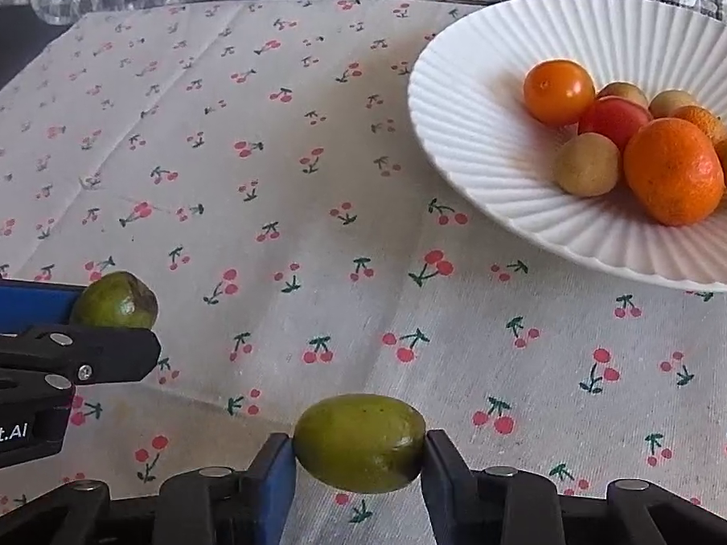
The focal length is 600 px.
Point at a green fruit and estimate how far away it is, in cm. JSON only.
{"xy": [360, 444], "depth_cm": 13.2}
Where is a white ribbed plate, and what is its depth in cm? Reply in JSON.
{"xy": [472, 124], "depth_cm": 24.9}
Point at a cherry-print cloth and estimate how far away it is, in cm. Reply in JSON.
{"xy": [231, 153], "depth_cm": 30.7}
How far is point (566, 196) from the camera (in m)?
0.230
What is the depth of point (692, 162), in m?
0.193
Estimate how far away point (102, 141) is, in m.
0.333
